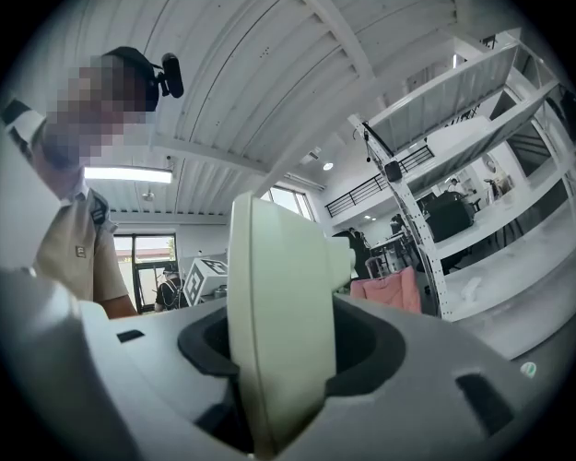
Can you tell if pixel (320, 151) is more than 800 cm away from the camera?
Nope
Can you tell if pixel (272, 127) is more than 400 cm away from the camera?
Nope
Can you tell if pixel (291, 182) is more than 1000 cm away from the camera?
Nope
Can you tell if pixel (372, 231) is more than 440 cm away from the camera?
Yep
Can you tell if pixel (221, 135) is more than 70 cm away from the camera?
Yep
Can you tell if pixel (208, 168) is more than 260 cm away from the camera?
Nope
